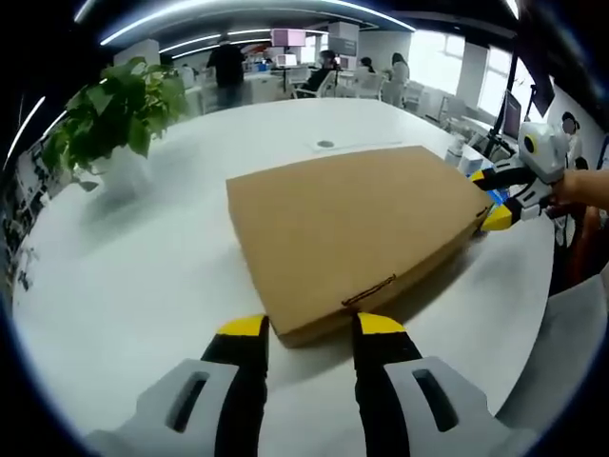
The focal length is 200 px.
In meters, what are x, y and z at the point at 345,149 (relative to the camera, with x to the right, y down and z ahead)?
(0.079, -0.182, 0.443)

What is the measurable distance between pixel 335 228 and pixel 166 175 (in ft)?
1.41

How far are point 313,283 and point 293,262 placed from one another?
0.060 feet

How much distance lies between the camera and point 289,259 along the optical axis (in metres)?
0.12

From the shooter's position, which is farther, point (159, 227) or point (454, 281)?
point (159, 227)

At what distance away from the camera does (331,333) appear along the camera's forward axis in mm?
172

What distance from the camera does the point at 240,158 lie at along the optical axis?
399mm

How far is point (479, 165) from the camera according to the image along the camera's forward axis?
376 millimetres

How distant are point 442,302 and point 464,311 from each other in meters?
0.04

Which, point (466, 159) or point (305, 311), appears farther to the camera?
point (466, 159)

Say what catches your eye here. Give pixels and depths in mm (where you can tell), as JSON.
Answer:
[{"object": "potted plant", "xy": [113, 119]}, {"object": "shoe box", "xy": [357, 234], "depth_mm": 135}, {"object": "round white table", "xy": [144, 276], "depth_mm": 194}]

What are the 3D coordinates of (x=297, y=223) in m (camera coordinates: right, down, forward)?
(-0.010, -0.002, 0.141)

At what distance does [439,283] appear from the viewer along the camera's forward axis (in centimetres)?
20.8

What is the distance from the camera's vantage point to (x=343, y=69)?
2827 millimetres

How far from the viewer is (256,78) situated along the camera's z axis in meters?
2.17

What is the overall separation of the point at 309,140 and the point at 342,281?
0.43 m

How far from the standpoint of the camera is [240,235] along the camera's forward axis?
5.32 inches

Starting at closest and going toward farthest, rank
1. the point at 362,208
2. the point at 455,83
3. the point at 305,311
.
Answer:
1. the point at 305,311
2. the point at 362,208
3. the point at 455,83
